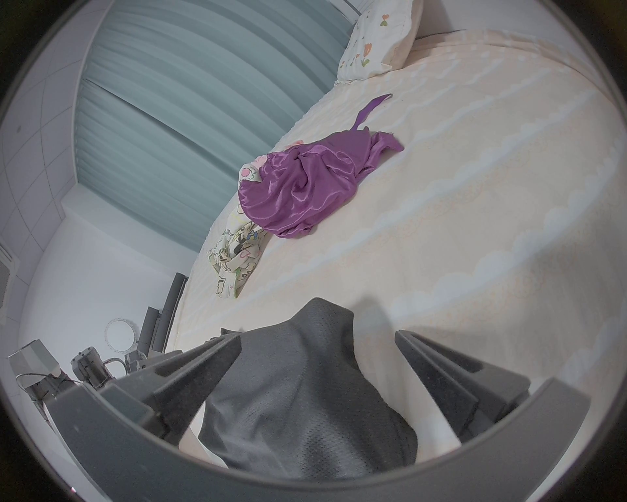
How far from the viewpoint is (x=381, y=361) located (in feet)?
0.316

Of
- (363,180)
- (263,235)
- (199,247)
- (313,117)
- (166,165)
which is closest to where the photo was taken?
(363,180)

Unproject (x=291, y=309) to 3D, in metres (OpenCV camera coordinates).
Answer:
(-0.024, 0.065, 0.183)

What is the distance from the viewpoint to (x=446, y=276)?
3.58 inches

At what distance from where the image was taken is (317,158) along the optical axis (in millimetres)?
209

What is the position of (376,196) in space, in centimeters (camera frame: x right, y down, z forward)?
(6.6, -5.7, 16.6)

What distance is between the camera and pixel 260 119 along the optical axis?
1117mm

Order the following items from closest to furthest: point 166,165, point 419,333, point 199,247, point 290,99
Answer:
1. point 419,333
2. point 290,99
3. point 166,165
4. point 199,247

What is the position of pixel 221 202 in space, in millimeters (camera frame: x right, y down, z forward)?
(-1043, -564, 1753)

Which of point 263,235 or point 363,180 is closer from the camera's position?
point 363,180

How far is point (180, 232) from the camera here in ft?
6.947

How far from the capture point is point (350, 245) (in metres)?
0.163

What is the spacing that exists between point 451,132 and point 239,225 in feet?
1.080

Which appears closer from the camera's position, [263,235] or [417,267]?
[417,267]

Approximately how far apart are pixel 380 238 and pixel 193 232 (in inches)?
105.51

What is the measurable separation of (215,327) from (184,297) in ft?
3.162

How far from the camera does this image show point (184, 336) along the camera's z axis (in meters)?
0.566

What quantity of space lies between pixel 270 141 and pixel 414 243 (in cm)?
155.3

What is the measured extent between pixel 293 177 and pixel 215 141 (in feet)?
5.175

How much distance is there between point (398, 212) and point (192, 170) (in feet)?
6.494

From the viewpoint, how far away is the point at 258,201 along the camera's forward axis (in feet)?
0.746

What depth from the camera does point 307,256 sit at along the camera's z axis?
20.6cm

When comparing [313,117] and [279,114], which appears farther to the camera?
[279,114]
